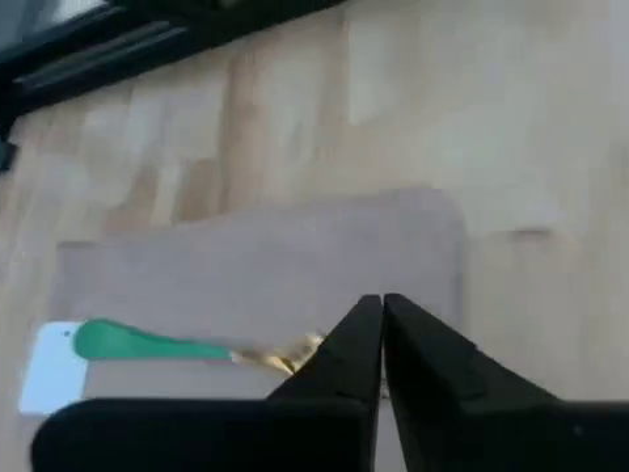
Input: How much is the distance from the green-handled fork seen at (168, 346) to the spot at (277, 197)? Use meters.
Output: 0.099
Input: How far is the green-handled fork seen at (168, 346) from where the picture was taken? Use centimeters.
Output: 22.8
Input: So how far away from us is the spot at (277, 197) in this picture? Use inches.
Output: 9.5
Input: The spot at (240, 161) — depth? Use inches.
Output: 10.4
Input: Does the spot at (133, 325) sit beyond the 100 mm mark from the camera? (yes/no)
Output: yes
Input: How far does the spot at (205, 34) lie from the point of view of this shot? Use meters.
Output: 0.315
